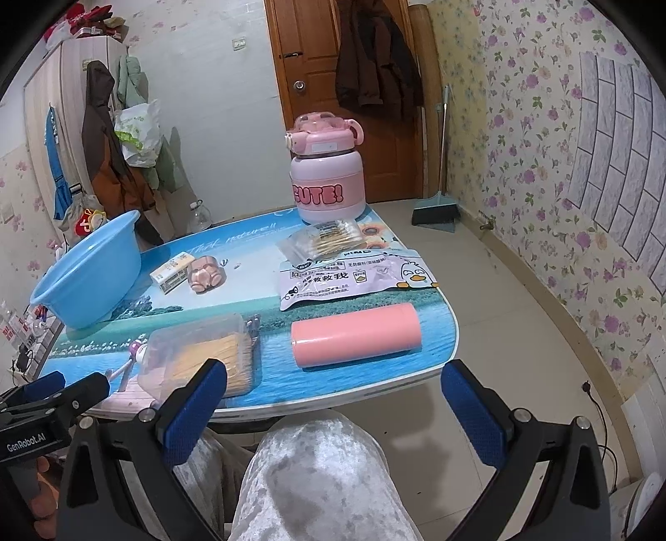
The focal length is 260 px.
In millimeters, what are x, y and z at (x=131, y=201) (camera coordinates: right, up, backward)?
(-996, 418, -909)

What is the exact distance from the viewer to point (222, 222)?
5.508 ft

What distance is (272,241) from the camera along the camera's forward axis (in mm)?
348

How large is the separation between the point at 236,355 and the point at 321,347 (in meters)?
0.069

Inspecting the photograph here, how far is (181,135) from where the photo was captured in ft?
4.053

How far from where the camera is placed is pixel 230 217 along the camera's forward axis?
167.9cm

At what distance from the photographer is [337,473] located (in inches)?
6.45

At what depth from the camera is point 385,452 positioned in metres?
0.576

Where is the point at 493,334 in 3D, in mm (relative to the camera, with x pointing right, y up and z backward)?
(585, -175, -794)

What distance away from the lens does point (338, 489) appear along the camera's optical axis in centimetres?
15.2

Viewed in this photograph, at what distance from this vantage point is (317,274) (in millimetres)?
249

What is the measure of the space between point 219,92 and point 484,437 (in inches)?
70.81

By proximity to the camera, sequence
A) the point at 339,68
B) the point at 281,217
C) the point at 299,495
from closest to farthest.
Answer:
the point at 299,495 → the point at 281,217 → the point at 339,68

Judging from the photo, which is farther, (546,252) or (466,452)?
(546,252)

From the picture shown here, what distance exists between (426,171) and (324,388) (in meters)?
1.784

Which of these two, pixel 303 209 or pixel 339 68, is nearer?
pixel 303 209

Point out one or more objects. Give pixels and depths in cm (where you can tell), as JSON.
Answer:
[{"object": "pink cylinder", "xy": [356, 335], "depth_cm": 16.5}, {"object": "wooden door", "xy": [388, 154], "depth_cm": 152.0}, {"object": "white printed pouch", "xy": [354, 281], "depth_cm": 23.5}, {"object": "cotton swab bag", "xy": [327, 241], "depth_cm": 28.1}, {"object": "light blue basin", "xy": [90, 271]}]

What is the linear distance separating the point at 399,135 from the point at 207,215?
1.423 metres
